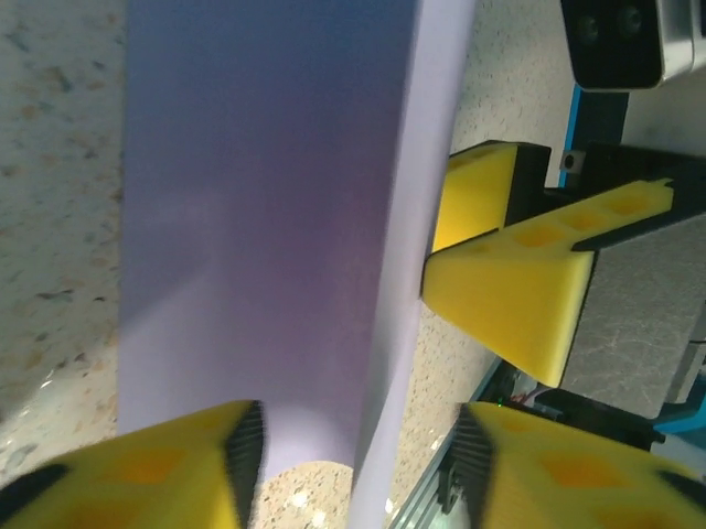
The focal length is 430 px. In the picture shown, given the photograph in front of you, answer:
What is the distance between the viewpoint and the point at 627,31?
129 millimetres

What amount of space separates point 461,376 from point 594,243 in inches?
11.31

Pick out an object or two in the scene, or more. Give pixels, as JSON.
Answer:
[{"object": "doubled paper", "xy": [266, 220]}]

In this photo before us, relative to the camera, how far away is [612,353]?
0.338 feet

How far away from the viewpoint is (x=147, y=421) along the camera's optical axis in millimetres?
115

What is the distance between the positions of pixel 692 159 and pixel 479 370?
31.3cm

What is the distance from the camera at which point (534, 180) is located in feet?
0.57

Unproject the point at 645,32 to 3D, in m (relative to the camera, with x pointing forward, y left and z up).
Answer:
(0.124, -0.086, 0.068)

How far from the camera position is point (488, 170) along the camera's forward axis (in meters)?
0.17

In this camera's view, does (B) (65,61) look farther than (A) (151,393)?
No

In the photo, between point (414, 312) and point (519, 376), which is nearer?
point (414, 312)

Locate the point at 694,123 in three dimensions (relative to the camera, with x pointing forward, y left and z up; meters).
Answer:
(0.134, -0.108, 0.044)

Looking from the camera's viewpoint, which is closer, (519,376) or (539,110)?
(539,110)

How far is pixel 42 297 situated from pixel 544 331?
0.11 meters

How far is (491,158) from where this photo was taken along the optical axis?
0.17 metres

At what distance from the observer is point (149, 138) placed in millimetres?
98

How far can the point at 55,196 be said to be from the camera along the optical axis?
87 millimetres

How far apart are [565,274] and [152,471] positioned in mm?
87
